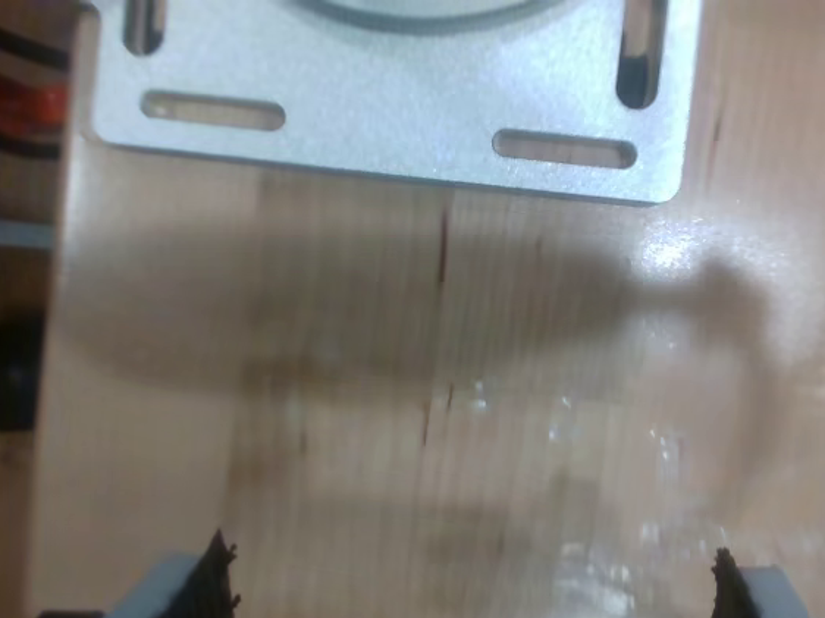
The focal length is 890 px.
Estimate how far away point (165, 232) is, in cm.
21.0
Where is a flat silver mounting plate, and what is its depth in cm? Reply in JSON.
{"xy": [411, 125], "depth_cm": 20.3}
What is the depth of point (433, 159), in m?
0.204
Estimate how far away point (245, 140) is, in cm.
20.3
